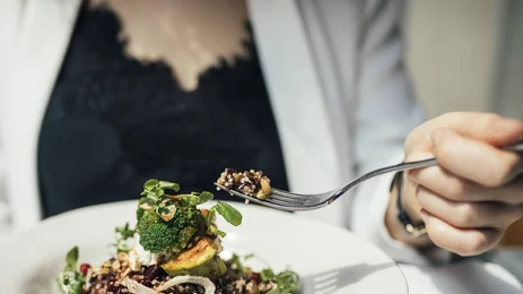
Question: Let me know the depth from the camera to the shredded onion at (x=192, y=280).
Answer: approx. 56.2 cm

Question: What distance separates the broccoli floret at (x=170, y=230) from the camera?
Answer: approx. 55.4 cm

